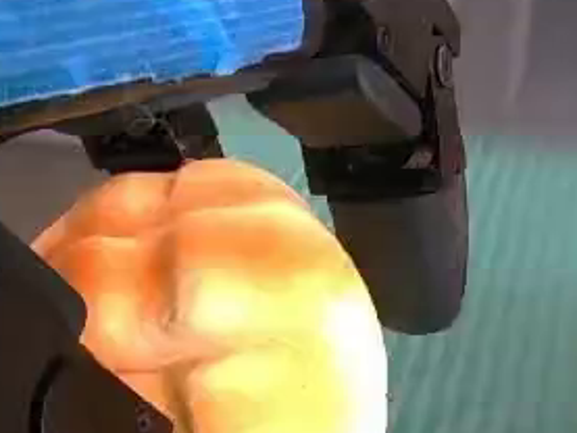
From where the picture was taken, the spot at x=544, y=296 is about 365 millimetres away.
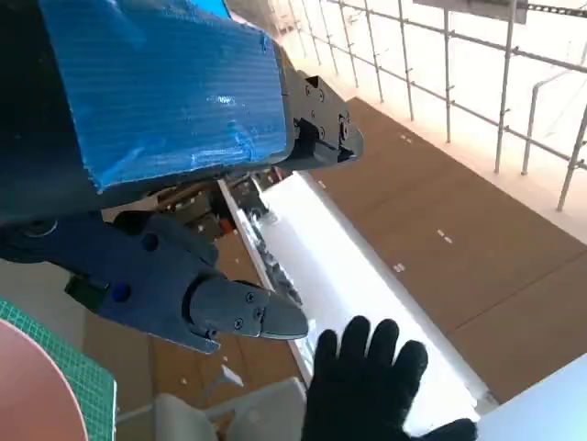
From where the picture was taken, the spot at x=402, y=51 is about 3617 millimetres away.
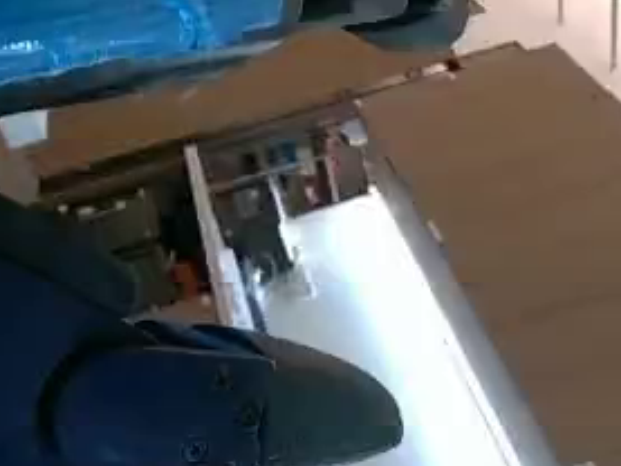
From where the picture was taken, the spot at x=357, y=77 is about 3868 millimetres away.
